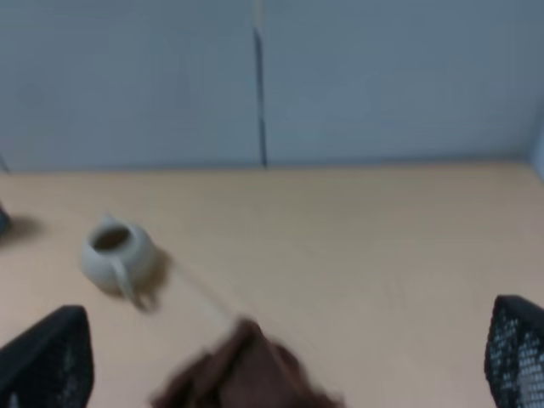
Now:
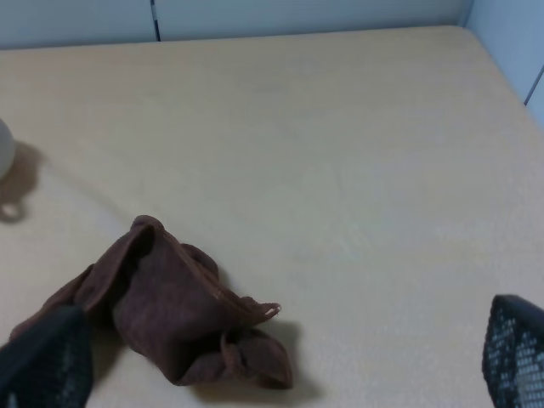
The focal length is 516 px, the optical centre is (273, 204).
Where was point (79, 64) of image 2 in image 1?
[201, 182]
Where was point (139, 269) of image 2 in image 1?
[242, 363]
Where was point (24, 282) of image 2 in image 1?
[155, 361]
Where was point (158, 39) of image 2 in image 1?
[262, 161]
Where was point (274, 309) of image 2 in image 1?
[342, 406]
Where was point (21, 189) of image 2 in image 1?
[156, 285]
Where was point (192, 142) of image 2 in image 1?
[284, 253]
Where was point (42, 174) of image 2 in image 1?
[171, 273]
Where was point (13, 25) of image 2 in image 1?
[155, 150]
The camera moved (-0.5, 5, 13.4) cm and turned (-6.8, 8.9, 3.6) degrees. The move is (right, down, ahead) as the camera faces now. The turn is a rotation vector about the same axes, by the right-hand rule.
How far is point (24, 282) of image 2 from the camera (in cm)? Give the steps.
In image 1: (155, 361)
Lens distortion: small
With the camera's turn undone = (155, 361) rotated by (6.8, -8.9, -3.6) degrees = (80, 311)
Parallax in x = 80 - 24 = 56 px
Pixels from centre = 80 - 273 = -193 px
Depth = (focal length * move right - pixels from centre * move ahead) / parallax = (516 * (-0.5) - (-193) * 13.4) / 56 = (-258 - (-2586.2)) / 56 = 2328.2 / 56 = 41.6 cm
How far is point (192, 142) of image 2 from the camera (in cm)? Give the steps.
In image 1: (284, 253)
Lens distortion: small
With the camera's turn undone = (284, 253) rotated by (6.8, -8.9, -3.6) degrees = (205, 193)
Parallax in y = 193 - 142 = 51 px
Pixels from centre = 193 - 204 = -11 px
Depth = (focal length * move down - pixels from centre * move ahead) / parallax = (516 * 5 - (-11) * 13.4) / 51 = (2580 - (-147.4)) / 51 = 2727.4 / 51 = 53.5 cm
